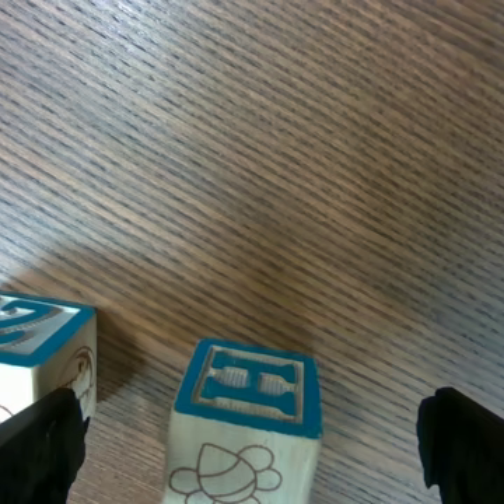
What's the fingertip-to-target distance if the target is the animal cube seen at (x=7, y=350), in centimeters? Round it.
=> 5 cm
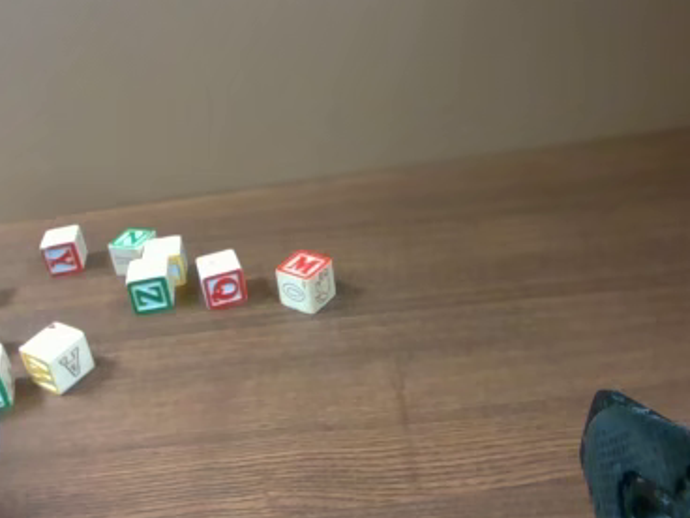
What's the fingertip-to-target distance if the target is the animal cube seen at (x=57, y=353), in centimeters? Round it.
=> 33 cm
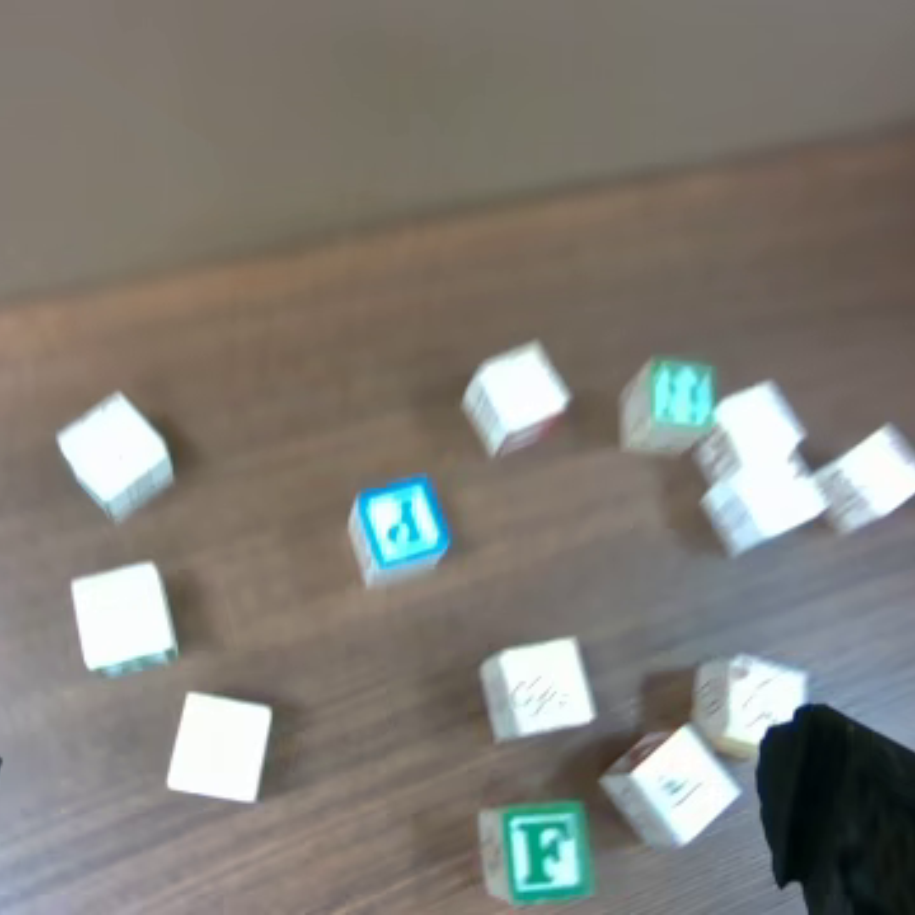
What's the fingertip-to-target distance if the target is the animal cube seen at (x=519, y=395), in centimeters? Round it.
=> 27 cm
